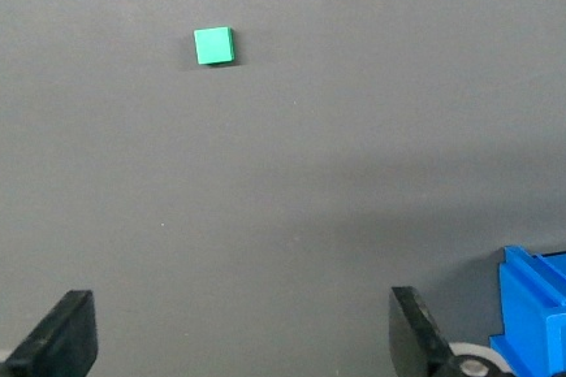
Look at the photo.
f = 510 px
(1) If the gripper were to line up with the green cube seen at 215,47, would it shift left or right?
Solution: left
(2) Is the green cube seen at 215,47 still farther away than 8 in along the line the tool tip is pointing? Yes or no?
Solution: yes
